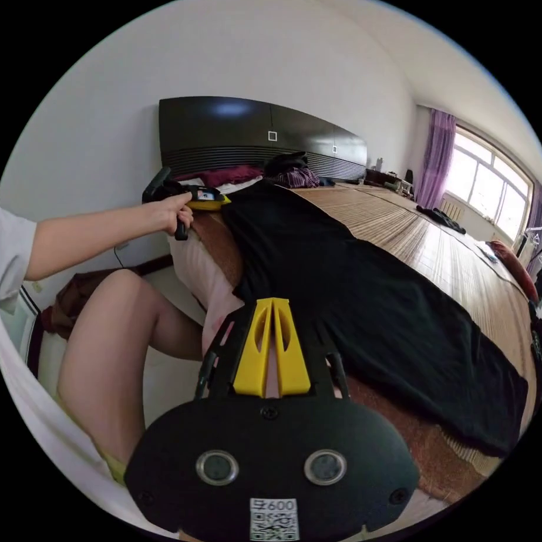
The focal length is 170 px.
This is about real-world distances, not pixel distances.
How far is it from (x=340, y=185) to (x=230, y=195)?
1.074 meters

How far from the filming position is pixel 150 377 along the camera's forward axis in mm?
658

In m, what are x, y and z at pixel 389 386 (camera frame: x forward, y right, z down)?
(0.142, 0.146, 0.138)

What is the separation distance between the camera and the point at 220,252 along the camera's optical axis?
35.5 centimetres

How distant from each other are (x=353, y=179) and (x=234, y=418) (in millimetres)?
2651

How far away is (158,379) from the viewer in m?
0.661

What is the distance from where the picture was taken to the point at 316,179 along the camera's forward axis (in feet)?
3.451

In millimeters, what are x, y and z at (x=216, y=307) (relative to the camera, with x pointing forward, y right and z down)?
(287, -99, 67)

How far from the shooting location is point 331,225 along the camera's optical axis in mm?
449

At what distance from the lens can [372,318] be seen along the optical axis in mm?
223

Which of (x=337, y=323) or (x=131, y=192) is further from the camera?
(x=131, y=192)

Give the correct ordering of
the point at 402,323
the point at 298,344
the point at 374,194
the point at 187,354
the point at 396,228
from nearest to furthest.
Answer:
the point at 298,344 < the point at 402,323 < the point at 187,354 < the point at 396,228 < the point at 374,194

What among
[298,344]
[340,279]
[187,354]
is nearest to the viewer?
[298,344]

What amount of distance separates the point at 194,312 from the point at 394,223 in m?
1.263

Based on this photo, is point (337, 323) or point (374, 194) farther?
point (374, 194)

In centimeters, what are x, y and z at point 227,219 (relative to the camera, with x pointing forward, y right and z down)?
(44.3, -12.0, -14.3)

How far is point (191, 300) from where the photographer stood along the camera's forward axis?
110.0 centimetres

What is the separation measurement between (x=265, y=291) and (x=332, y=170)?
80.08 inches

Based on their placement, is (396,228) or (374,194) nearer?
(396,228)

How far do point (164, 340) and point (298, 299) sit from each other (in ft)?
1.300

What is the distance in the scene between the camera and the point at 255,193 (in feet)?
1.845

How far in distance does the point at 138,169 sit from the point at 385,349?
151.8 cm

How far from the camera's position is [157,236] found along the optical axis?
47.17 inches
